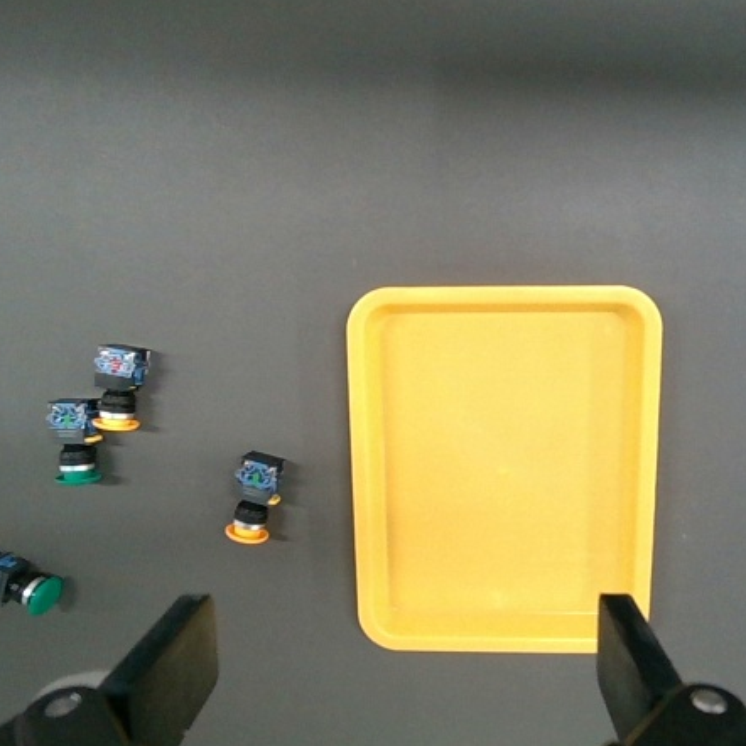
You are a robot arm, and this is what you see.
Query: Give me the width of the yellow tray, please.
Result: I'd say 268 millimetres.
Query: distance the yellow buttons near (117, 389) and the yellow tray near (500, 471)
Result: They're about 356 millimetres apart.
